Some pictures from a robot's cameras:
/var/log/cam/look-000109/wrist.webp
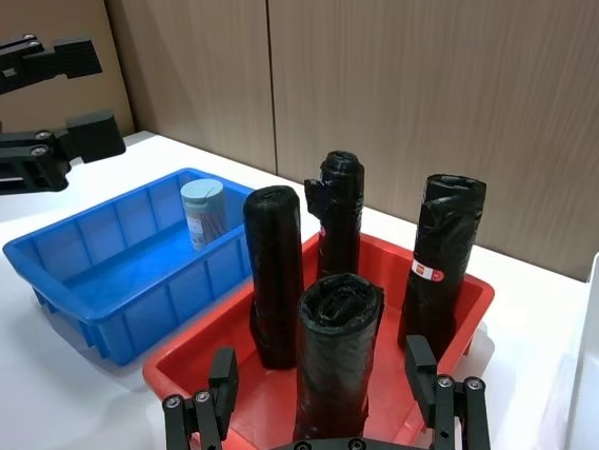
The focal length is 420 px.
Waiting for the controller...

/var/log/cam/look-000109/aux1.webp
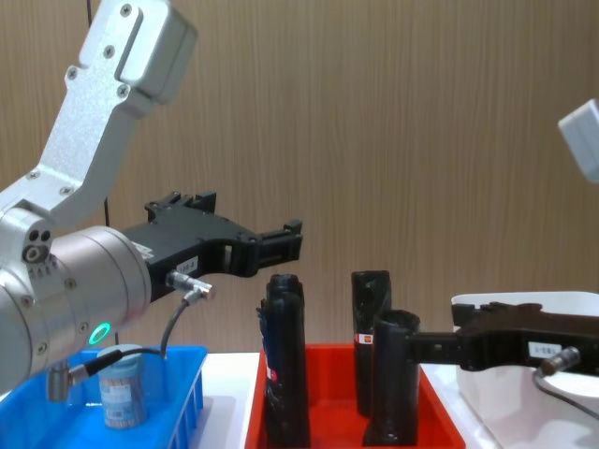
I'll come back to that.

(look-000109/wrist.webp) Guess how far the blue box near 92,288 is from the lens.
46.3cm from the camera.
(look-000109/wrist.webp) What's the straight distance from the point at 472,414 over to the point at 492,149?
Roughly 40.2cm in a straight line.
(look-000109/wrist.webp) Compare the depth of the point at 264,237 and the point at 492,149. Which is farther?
The point at 492,149 is farther.
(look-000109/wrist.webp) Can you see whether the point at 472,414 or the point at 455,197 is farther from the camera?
Looks like the point at 455,197.
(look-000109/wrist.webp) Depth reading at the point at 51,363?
Close to 38.4cm.
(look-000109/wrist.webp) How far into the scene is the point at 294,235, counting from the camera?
Approximately 30.3cm.
